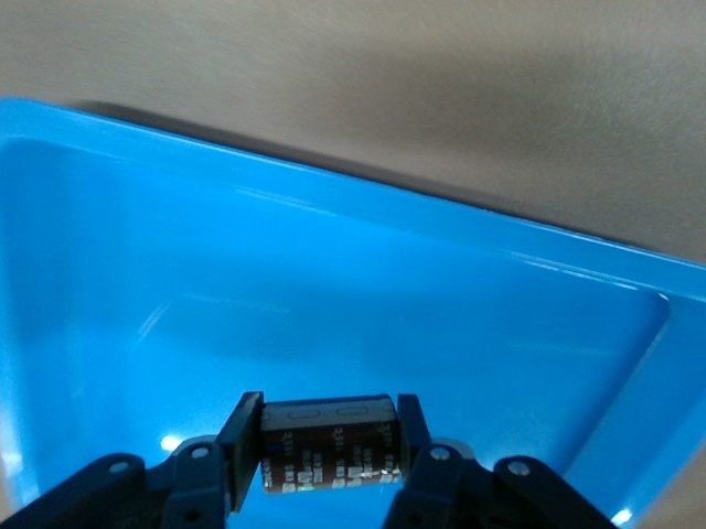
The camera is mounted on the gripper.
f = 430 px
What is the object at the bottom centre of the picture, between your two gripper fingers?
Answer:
It is a dark cylinder with pale printed text, which looks like an electrolytic capacitor.
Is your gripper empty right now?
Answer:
No, it's holding something.
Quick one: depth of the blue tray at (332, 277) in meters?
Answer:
About 0.201 m
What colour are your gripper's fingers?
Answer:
Your gripper's fingers are black.
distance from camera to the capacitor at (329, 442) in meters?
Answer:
About 0.139 m
